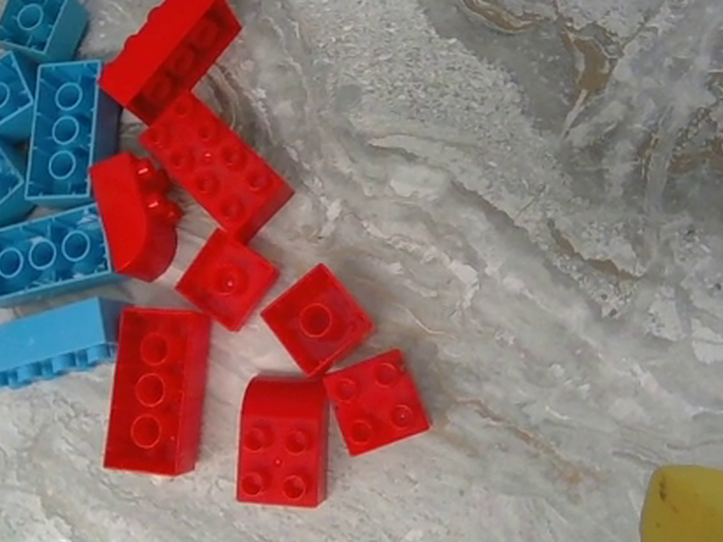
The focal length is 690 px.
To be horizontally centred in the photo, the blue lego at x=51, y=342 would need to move right.
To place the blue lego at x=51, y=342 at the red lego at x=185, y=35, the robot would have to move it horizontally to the right in the image.
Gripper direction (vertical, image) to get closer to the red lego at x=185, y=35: up.
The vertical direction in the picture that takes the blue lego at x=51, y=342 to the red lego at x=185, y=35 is up.
